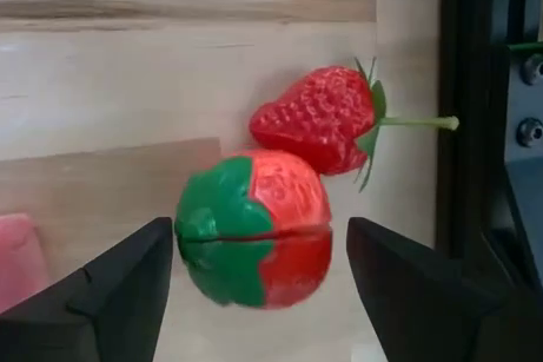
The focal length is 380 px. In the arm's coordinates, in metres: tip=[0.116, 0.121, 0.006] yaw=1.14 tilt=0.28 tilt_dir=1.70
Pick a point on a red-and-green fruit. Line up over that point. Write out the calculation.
Red-and-green fruit: at (253, 247)
Where the gripper would land: (269, 233)
Error right in the image ~ -0.010 m
Error up in the image ~ 0.004 m
Image right, in the arm's axes = (cos(yaw), sin(yaw)) = (cos(1.14), sin(1.14)) = (0.418, 0.909)
Image up, in the arm's axes = (-sin(yaw), cos(yaw)) = (-0.909, 0.418)
Move = error right * image right + error up * image up = -0.010 * (0.418, 0.909) + 0.004 * (-0.909, 0.418) = (-0.008, -0.007) m
Goal = tip + move = (0.116, 0.121) + (-0.008, -0.007) = (0.108, 0.114) m
Length of the move = sqrt((-0.008)**2 + (-0.007)**2) = 0.011 m
Lined up to begin with (within 0.02 m)? 0.011 < 0.02, so yes
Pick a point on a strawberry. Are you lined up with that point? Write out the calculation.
Strawberry: at (318, 123)
Where the gripper would land: (269, 233)
Error right in the image ~ 0.013 m
Error up in the image ~ 0.031 m
Image right, in the arm's axes = (cos(yaw), sin(yaw)) = (cos(1.14), sin(1.14)) = (0.418, 0.909)
Image up, in the arm's axes = (-sin(yaw), cos(yaw)) = (-0.909, 0.418)
Move = error right * image right + error up * image up = 0.013 * (0.418, 0.909) + 0.031 * (-0.909, 0.418) = (-0.023, 0.025) m
Goal = tip + move = (0.116, 0.121) + (-0.023, 0.025) = (0.093, 0.146) m
Length of the move = sqrt((-0.023)**2 + 0.025**2) = 0.034 m
Lined up (within 0.02 m)? 0.034 >= 0.02, so no
